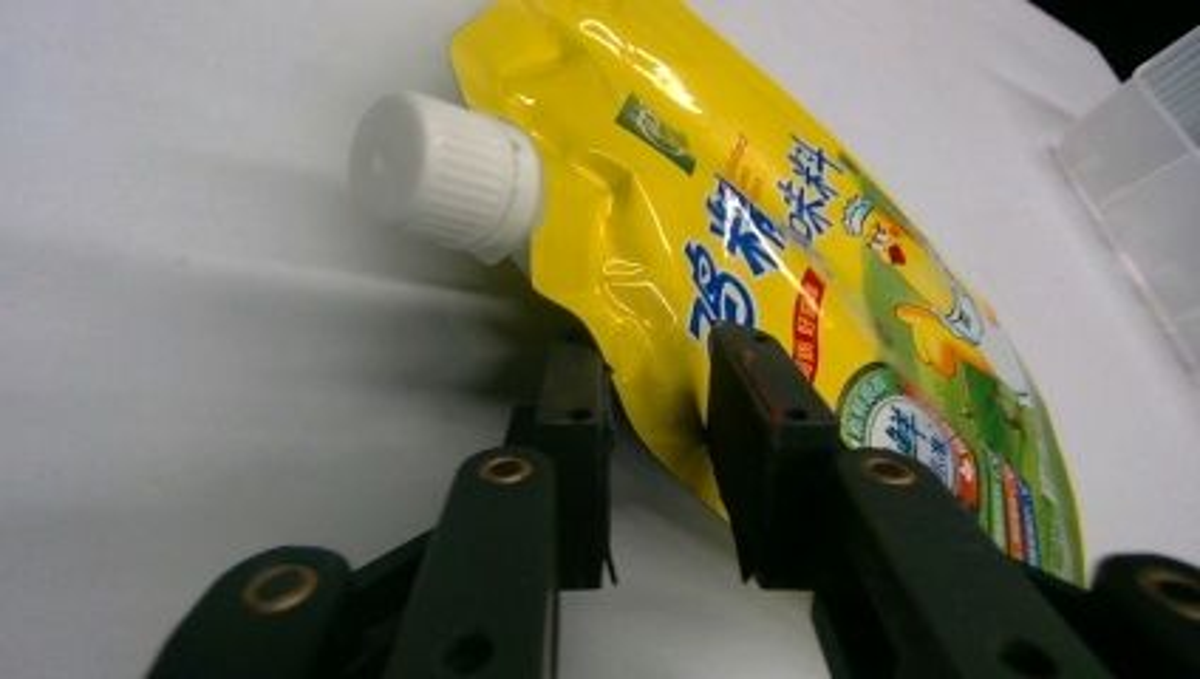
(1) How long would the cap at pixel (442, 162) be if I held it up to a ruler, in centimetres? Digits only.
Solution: 2.8
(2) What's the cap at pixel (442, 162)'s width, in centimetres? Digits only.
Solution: 1.8
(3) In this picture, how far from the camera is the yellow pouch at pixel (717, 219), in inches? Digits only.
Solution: 4.4
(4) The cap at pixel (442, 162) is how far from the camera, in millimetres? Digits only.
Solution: 79
